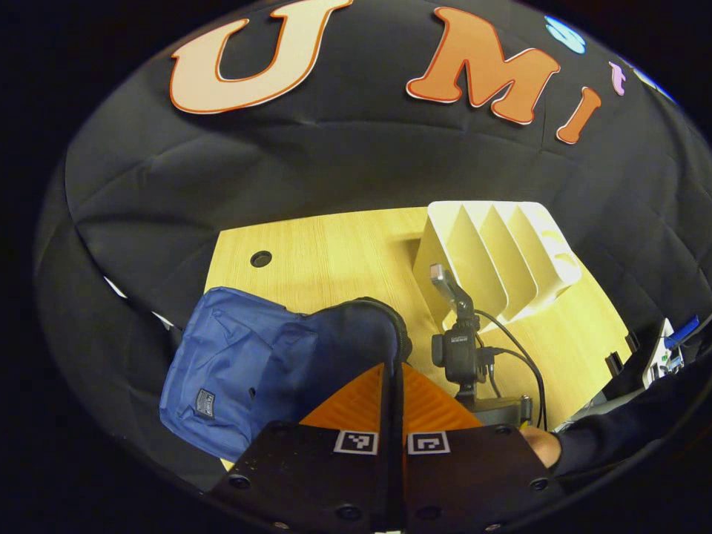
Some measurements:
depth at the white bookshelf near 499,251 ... 459 mm
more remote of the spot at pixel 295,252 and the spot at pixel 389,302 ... the spot at pixel 295,252
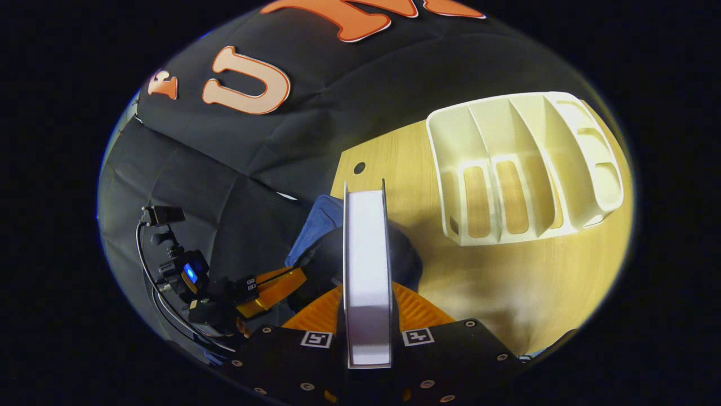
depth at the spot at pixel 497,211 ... 301 mm
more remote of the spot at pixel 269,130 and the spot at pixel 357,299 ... the spot at pixel 269,130
